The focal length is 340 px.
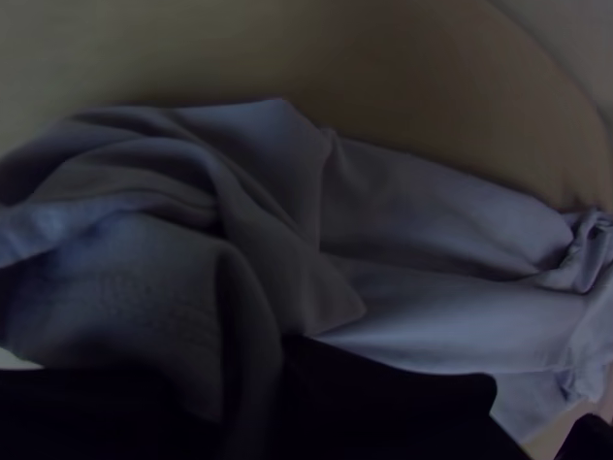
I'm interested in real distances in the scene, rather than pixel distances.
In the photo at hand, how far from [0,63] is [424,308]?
233mm

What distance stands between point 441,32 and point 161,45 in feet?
0.592

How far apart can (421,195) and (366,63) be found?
0.071 metres

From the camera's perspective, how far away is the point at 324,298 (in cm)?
12.1

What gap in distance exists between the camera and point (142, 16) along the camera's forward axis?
4.52 inches

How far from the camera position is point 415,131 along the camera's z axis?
0.164 metres

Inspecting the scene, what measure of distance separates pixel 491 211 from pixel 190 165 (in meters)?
0.171

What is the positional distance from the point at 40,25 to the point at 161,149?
102mm

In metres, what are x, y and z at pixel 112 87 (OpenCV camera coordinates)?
(-0.074, -0.059, 0.110)

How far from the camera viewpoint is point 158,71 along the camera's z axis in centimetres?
11.7

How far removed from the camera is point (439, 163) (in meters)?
0.168

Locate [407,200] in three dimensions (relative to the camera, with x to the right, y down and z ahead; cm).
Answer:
(5.0, -1.4, 15.7)

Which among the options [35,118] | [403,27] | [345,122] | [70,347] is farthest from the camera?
[403,27]

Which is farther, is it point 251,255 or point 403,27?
point 403,27

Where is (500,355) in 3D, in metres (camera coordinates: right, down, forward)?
(0.140, 0.082, 0.192)

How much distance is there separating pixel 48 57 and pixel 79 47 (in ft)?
0.050

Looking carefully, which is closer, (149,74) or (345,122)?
(149,74)

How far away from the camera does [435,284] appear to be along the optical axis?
0.529 ft

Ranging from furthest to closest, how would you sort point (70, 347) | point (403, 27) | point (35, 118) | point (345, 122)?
point (403, 27) > point (345, 122) > point (35, 118) > point (70, 347)

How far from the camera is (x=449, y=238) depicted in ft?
0.548

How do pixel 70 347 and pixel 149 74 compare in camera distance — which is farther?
pixel 149 74

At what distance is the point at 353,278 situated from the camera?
14.5 centimetres

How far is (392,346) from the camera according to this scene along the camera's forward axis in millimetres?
150
